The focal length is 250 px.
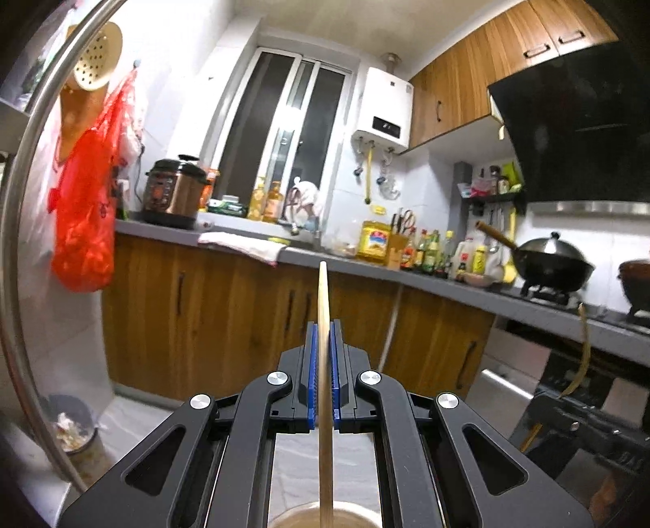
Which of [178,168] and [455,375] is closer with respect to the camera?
[455,375]

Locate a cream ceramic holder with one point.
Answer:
(352,517)

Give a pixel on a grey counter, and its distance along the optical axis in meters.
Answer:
(363,267), 0.925 meters

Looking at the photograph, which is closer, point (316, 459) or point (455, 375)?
point (455, 375)

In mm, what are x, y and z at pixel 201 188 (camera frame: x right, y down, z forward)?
(-537, -346, 952)

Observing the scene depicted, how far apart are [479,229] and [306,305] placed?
2.099 ft

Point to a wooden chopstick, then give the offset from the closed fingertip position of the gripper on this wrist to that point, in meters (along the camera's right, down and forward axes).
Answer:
(324,324), offset (0.000, -0.007, -0.009)

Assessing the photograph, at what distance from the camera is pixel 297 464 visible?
755 millimetres

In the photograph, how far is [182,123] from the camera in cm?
103.8

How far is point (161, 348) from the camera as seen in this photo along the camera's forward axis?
2.545 feet

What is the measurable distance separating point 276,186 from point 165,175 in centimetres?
76.8

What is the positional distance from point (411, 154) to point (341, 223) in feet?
2.20

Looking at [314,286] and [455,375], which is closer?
[455,375]

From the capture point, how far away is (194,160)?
0.92 metres

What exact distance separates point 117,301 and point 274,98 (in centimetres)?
156.0

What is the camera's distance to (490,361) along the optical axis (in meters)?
0.51

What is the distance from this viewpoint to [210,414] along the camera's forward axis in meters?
0.06

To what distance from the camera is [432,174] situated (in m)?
1.33

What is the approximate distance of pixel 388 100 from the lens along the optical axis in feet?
4.26

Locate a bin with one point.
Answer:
(75, 426)

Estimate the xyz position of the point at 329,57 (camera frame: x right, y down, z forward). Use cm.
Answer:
(2.8, -161.3, 140.3)
